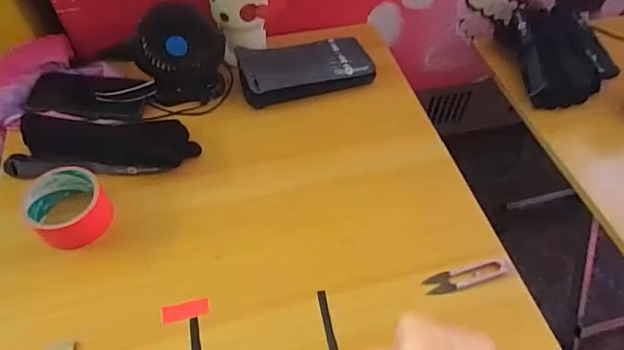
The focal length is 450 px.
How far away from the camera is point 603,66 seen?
741mm

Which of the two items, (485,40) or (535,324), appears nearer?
(535,324)

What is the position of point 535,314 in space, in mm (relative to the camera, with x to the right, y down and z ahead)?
(252, 157, 510)

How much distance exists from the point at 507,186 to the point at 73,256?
1081 millimetres

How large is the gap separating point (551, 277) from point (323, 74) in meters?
0.816

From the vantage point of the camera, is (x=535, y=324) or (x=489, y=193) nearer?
(x=535, y=324)

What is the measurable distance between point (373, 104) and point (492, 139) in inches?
26.40

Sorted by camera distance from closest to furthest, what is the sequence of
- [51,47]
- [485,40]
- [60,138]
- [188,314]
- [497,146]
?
[188,314], [60,138], [51,47], [485,40], [497,146]

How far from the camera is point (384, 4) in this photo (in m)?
0.813

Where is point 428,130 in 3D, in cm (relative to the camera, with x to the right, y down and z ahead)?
(17.3, -6.7, 67.1)

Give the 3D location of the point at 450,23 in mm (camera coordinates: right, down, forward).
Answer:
(266, -291, 868)

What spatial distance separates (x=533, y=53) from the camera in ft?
2.439

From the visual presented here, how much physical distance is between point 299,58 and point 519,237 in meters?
0.807

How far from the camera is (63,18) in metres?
0.701

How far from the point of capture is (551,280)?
1111mm

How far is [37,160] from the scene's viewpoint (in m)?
0.602

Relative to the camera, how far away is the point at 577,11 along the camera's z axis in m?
0.893

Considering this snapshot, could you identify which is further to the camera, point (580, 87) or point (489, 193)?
point (489, 193)

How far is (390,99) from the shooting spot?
0.698 m

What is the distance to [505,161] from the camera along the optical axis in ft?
4.057

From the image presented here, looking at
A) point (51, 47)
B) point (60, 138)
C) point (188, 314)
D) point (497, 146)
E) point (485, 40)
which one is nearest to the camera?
point (188, 314)

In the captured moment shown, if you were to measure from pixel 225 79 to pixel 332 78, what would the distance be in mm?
168

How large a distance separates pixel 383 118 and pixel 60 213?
0.461 metres
